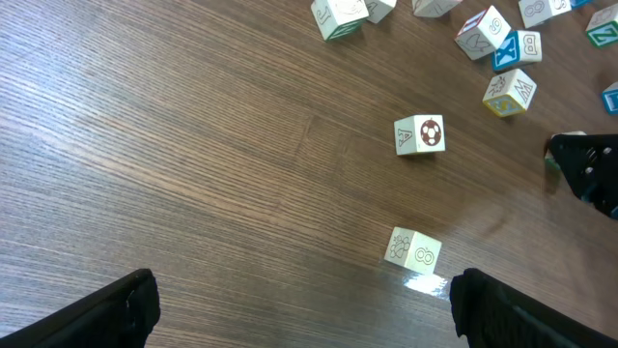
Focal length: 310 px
<question>Need to align with the W-marked cube at (x=512, y=90): what's my horizontal and vertical correction? Give it in cm. Use a full sentence.</question>
<answer>Before approaching the W-marked cube at (x=512, y=90), the arm must first move 19.1 cm right and 1.5 cm up.</answer>
<question>Quick check: fingertips to the W-marked cube at (x=512, y=90), along the approach axis, how far? Give it in cm. Use a full sentence.</question>
<answer>Along where the gripper points, the separation between its tips and the W-marked cube at (x=512, y=90) is 22.7 cm.</answer>
